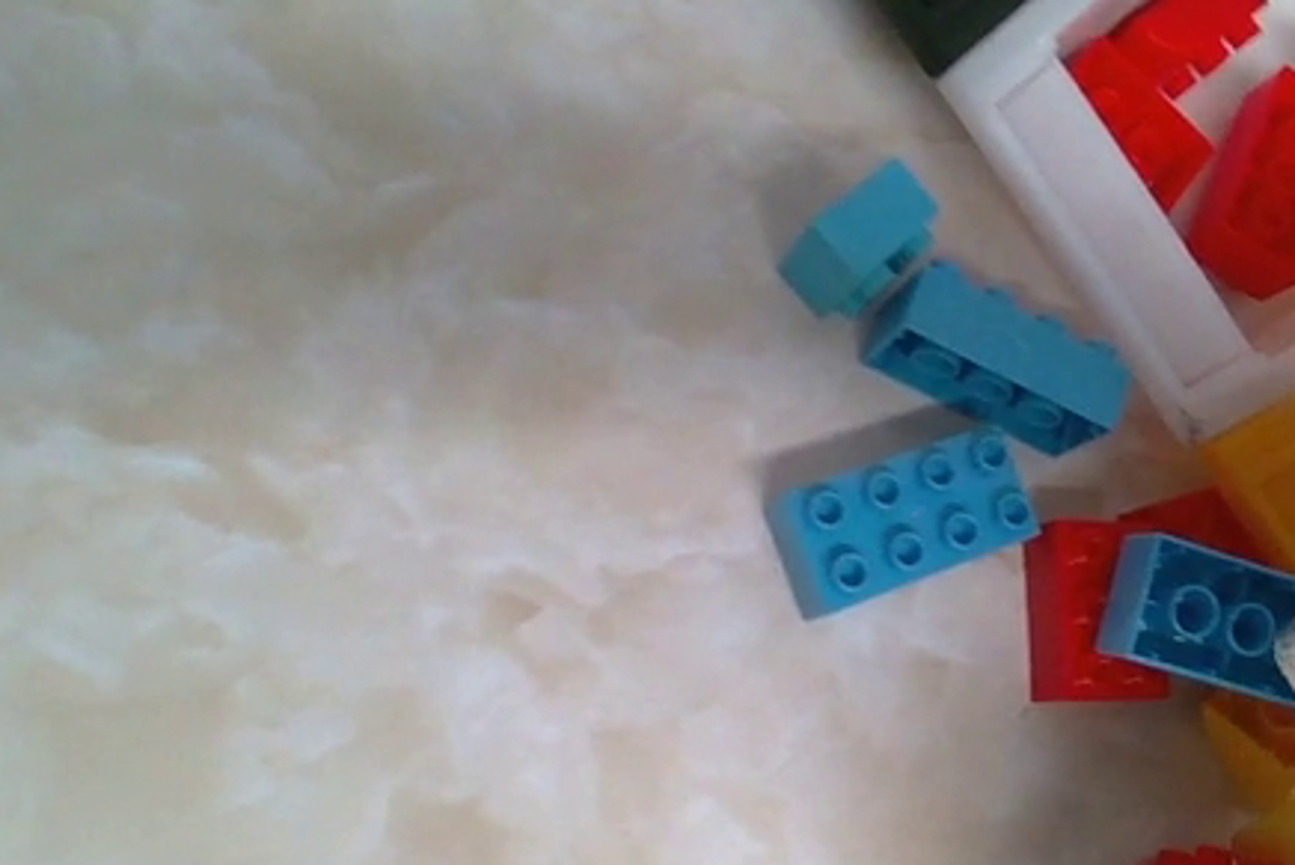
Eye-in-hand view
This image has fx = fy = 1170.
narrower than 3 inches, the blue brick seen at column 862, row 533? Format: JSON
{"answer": true}
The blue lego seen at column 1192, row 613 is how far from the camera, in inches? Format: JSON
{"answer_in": 11.6}
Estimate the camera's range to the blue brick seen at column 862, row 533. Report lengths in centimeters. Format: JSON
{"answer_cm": 29.0}
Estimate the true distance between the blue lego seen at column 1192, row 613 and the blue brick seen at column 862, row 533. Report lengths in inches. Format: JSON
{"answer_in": 3.4}
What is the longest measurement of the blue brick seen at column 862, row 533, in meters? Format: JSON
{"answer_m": 0.066}
